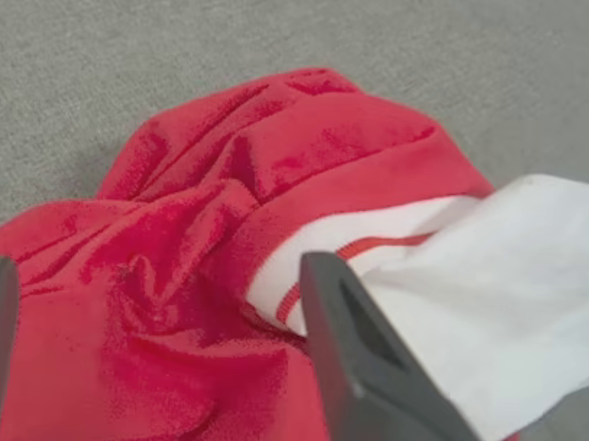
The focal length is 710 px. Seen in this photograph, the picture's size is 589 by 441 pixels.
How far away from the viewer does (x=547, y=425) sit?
0.276 meters

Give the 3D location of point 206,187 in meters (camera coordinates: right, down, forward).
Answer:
(-0.023, -0.009, 0.183)

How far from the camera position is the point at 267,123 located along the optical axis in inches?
7.44

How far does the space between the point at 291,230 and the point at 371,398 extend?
3.74 inches

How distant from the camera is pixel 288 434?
15.8 centimetres

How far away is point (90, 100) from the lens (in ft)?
0.862

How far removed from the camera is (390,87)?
0.316 meters

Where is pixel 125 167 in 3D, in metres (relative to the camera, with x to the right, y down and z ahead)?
(-0.051, -0.016, 0.208)

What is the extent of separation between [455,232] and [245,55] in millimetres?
148

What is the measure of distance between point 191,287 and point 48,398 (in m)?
0.043

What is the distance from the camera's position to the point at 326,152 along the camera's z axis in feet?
0.622

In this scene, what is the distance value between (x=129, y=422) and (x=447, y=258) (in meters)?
0.084

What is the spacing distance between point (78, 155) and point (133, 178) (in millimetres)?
54

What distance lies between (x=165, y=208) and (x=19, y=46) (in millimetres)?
134

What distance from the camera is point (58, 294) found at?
0.529 feet

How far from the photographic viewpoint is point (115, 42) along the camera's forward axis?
28.0cm

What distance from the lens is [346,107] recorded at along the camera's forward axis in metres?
0.198

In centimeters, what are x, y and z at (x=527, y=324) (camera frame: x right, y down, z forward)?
(5.6, 2.5, 18.8)
